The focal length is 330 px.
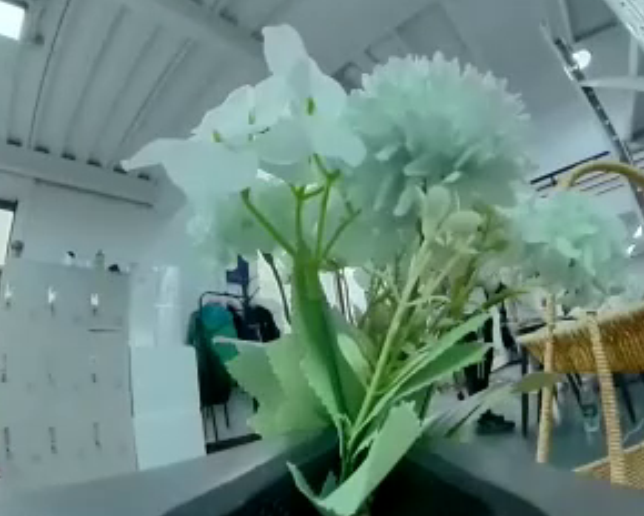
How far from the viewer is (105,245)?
2.658 m

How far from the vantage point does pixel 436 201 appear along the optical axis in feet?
0.285

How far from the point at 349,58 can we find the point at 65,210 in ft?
8.189

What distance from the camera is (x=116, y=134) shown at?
242.8 cm

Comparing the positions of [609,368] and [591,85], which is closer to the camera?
[609,368]

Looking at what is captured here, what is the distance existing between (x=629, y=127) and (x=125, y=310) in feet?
9.394

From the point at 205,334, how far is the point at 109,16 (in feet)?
7.933

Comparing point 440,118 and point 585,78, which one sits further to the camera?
point 585,78

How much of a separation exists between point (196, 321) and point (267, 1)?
2.492 m

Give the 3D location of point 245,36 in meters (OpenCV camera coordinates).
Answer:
(-0.472, -1.289, 1.778)

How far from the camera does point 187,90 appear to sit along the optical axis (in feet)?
7.011

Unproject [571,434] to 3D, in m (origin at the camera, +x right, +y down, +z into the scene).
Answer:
(1.414, 1.023, 1.472)

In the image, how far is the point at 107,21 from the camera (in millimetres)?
1539

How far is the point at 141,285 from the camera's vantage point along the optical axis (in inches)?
108.38

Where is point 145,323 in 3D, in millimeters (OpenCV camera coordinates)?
(-1501, 541, 2695)

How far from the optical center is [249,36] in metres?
1.805

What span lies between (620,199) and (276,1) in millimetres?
4979

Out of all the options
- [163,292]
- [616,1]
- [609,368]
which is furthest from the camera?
[163,292]

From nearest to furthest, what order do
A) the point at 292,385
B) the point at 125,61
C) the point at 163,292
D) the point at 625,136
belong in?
the point at 292,385 < the point at 625,136 < the point at 125,61 < the point at 163,292

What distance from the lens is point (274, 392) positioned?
11.6cm

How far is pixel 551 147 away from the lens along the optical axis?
15.575ft

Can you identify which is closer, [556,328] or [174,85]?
[556,328]

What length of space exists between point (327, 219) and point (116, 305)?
8.653 ft
